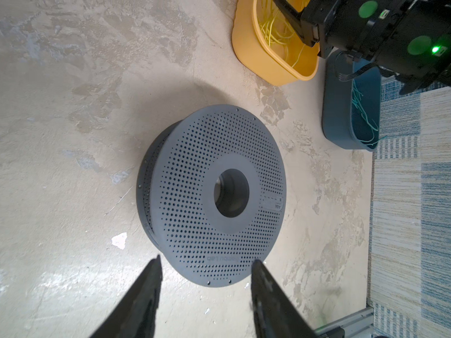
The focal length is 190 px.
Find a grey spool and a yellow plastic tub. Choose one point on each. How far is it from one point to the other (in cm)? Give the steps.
Grey spool: pixel (210, 200), depth ≈ 21.1 cm
Yellow plastic tub: pixel (261, 58), depth ≈ 29.3 cm
Offset across the image ≈ 20.7 cm
Depth offset = 29.3 - 21.1 = 8.2 cm
Total distance = √(offset across the image² + depth offset²) = √(20.7² + 8.2²) = 22.3 cm
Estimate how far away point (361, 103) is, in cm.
52.2
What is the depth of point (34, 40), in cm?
18.9
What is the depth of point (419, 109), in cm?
60.0
